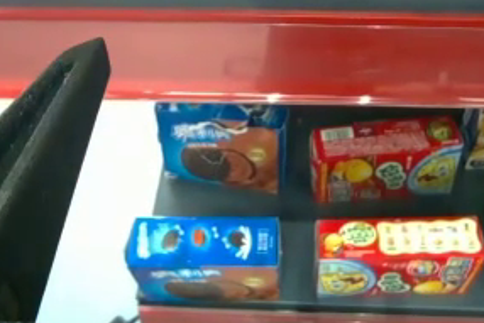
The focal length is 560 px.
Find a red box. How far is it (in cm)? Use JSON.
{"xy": [383, 256], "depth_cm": 47.1}
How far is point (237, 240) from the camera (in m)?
0.477
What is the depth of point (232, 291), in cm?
50.1
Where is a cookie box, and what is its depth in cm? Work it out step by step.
Pixel: (198, 257)
Edge pixels: (127, 259), (278, 259)
Apparent span = 278 - 127 = 151 px
Actual span ≈ 12.8 cm
Distance from the camera = focal length · actual span / apparent span = 560 · 12.8 / 151 = 47.5 cm
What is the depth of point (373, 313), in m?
0.504
